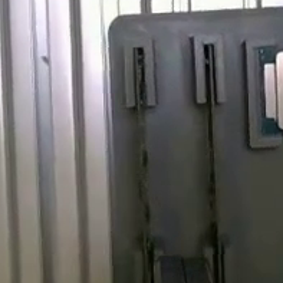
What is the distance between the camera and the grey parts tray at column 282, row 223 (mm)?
Depth: 317 mm.
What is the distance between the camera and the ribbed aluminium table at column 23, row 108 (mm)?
Depth: 324 mm.
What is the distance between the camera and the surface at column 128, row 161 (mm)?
Depth: 316 mm.
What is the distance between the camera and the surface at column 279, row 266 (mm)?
Depth: 320 mm.
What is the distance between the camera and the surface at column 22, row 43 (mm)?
Depth: 320 mm.
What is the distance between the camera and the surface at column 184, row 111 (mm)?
Depth: 312 mm.
